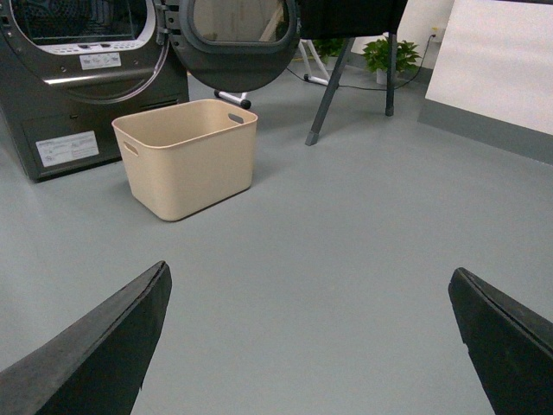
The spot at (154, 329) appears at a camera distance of 90 mm.
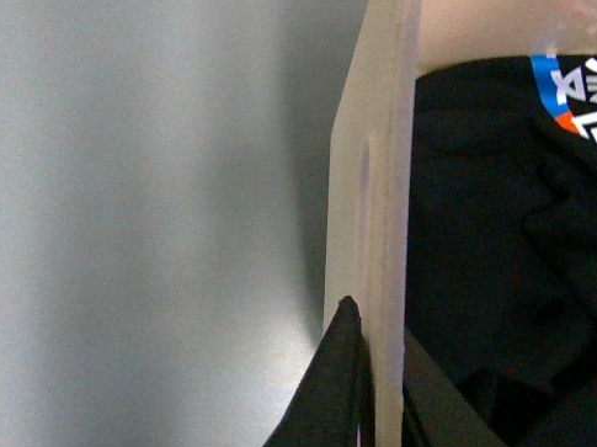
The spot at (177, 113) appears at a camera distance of 330 mm.
